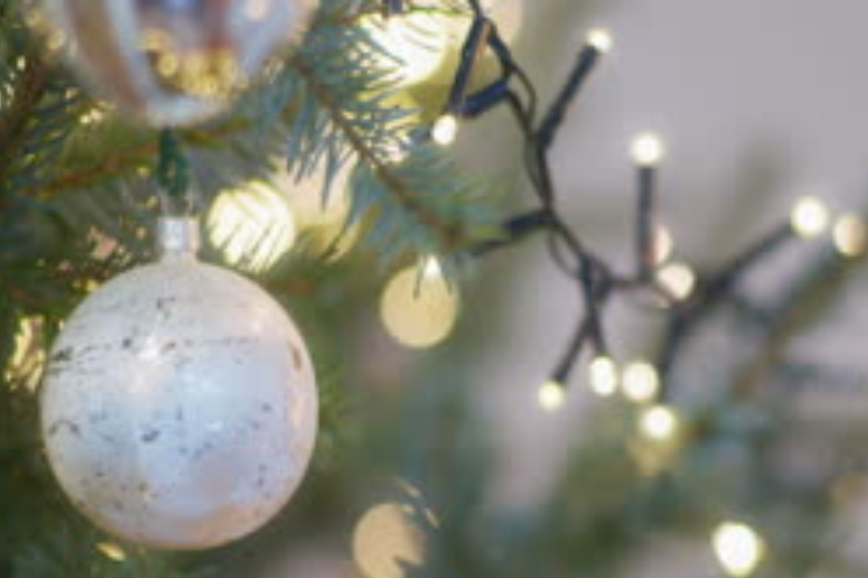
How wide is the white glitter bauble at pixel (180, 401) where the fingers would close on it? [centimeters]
6cm
